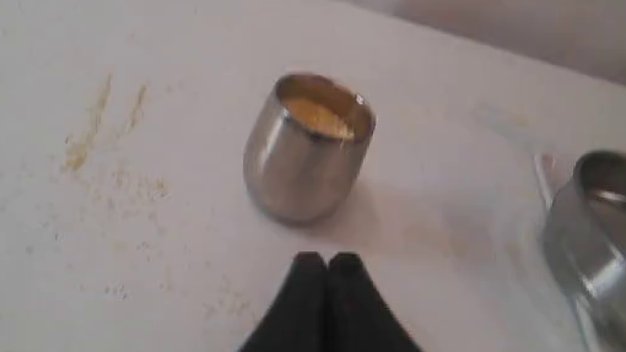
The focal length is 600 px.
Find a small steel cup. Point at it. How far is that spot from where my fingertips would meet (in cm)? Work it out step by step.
Where the fingertips would meet: pixel (327, 297), depth ≈ 12.0 cm
Small steel cup: pixel (302, 168), depth ≈ 34.8 cm
Ahead = object depth - fingertip depth = 34.8 - 12.0 = 22.8 cm
Right of the fingertips ≈ -1.1 cm
Down from the fingertips ≈ -1.3 cm
Distance = √(ahead² + right² + down²) = √(22.8² + (-1.1)² + (-1.3)²) = 22.9 cm
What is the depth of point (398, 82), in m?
0.60
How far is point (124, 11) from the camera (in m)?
0.53
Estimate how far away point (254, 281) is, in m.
0.33
